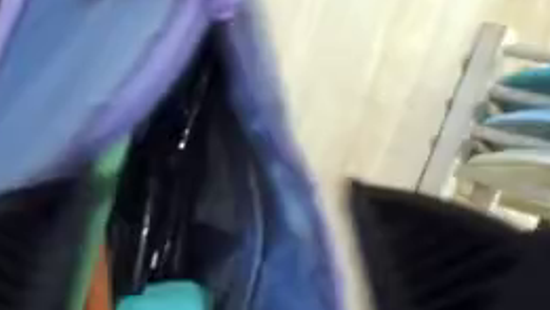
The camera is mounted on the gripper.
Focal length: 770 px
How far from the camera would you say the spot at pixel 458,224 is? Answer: roughly 0.166 metres
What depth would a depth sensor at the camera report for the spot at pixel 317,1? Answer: roughly 0.351 metres
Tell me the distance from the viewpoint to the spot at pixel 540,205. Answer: roughly 0.486 metres
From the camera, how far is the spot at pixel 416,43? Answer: roughly 0.417 metres
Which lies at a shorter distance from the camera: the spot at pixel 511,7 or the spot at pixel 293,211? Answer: the spot at pixel 293,211
